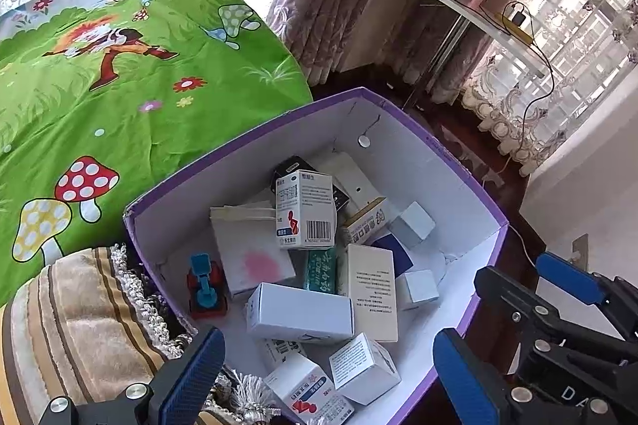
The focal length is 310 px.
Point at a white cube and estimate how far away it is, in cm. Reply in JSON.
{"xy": [413, 224], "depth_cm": 36.9}
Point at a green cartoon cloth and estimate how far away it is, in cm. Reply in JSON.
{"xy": [97, 88], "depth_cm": 23.0}
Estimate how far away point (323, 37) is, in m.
0.92
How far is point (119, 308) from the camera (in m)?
0.13
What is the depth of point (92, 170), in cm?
19.4
